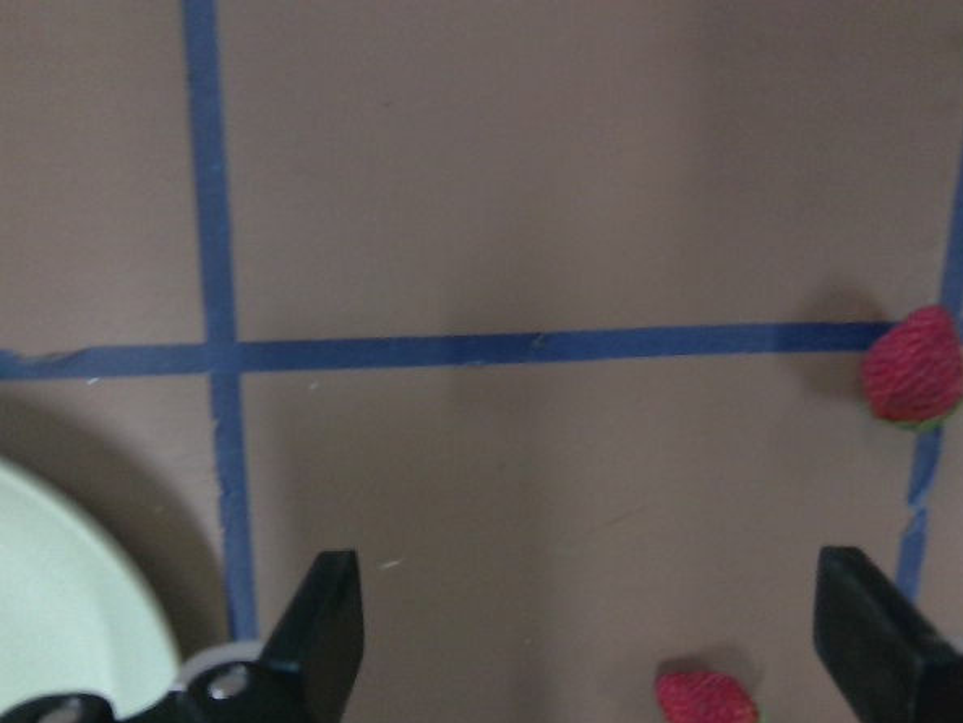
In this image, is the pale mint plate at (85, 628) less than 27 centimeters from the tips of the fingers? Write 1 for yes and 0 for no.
1
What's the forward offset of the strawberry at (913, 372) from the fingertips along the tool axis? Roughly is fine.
About 0.08 meters
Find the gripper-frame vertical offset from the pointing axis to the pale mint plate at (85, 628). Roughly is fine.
0.06 meters down
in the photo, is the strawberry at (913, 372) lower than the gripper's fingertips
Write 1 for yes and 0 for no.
0
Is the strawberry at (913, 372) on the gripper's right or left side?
Right
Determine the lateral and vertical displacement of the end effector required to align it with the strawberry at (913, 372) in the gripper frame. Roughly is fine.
0.10 meters right; 0.03 meters up
